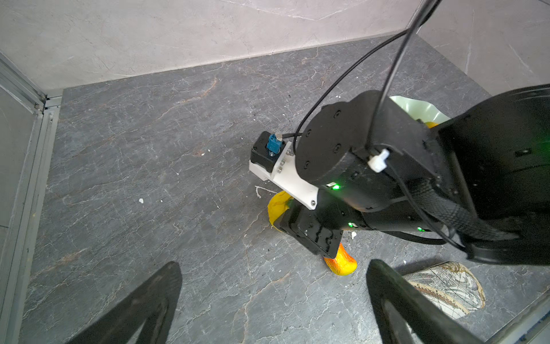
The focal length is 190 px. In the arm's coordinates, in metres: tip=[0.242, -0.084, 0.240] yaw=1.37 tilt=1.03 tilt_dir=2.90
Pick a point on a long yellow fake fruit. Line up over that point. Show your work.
Long yellow fake fruit: at (342, 265)
Going straight down, the gripper lands at: (263, 289)
Gap right in the picture ~ 0.118 m
Gap up in the picture ~ 0.028 m
Picture right, in the arm's axes = (cos(yaw), sin(yaw)) = (cos(1.37), sin(1.37)) = (0.199, 0.980)
Picture up, in the arm's axes = (-sin(yaw), cos(yaw)) = (-0.980, 0.199)
Move = gap right * picture right + gap up * picture up = 0.118 * (0.199, 0.980) + 0.028 * (-0.980, 0.199) = (-0.004, 0.121) m
Goal = tip + move = (0.242, -0.084) + (-0.004, 0.121) = (0.238, 0.037) m
Distance to move = sqrt((-0.004)**2 + 0.121**2) = 0.121 m
Lined up before the move (within 0.02 m)? 0.121 >= 0.02, so no
